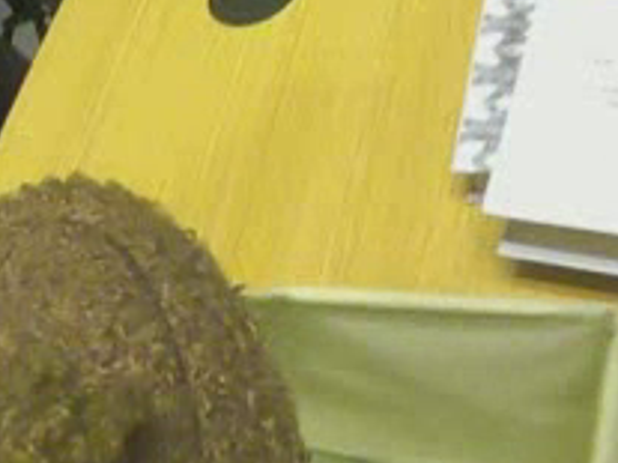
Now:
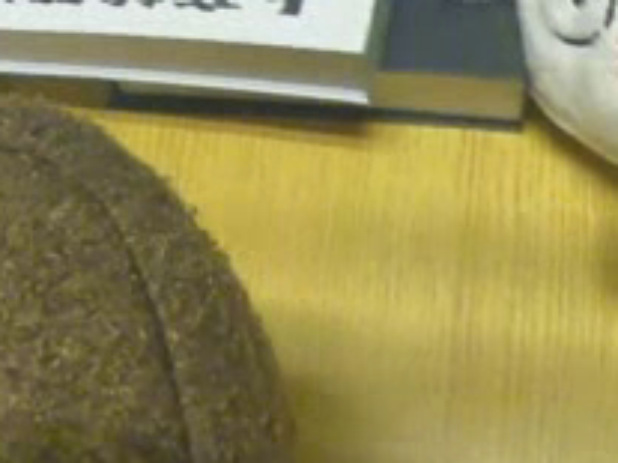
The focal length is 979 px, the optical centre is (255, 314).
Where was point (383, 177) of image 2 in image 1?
out of view
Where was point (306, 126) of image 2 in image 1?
out of view
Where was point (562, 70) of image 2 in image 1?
out of view
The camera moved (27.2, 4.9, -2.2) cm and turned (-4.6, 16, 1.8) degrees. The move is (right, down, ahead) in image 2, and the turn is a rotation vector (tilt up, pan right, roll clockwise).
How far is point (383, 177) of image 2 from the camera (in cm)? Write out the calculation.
Same point in image 1: out of view, so can't triangulate
Depth by eye ~ 35.7 cm
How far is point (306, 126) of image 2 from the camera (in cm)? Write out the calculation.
Same point in image 1: out of view, so can't triangulate
Depth by eye ~ 37.0 cm
